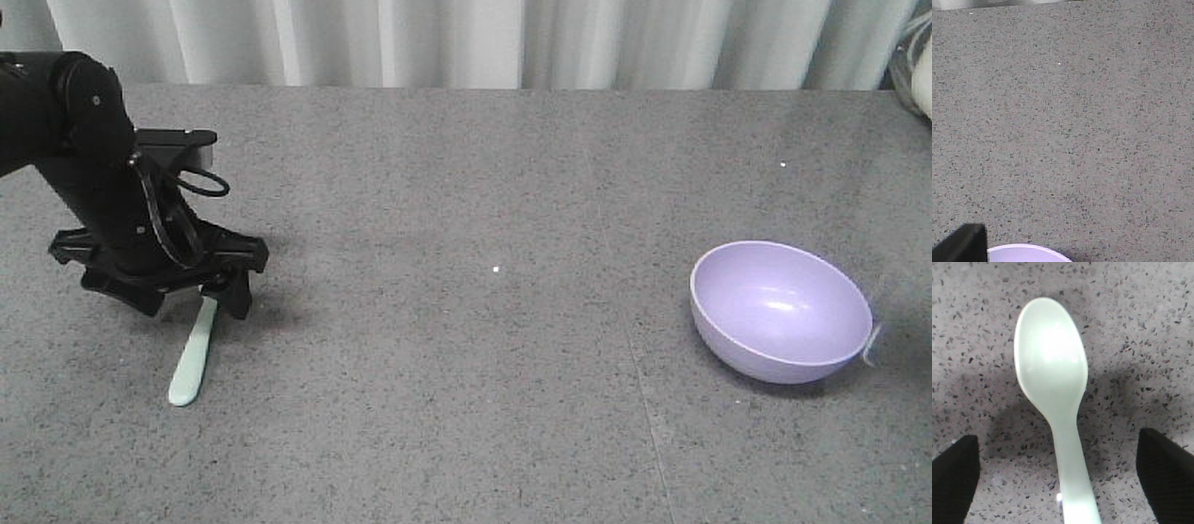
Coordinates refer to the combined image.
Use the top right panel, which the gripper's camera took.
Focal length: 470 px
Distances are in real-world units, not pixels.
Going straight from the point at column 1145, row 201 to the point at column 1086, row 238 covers 6.9 centimetres.
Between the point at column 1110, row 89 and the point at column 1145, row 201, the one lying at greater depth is the point at column 1110, row 89.
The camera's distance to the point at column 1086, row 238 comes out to 42.6 centimetres.
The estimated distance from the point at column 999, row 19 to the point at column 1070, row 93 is 16.3 centimetres.
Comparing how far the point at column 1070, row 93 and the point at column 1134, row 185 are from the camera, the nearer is the point at column 1134, row 185.
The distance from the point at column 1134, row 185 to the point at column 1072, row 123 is 10.1 centimetres.
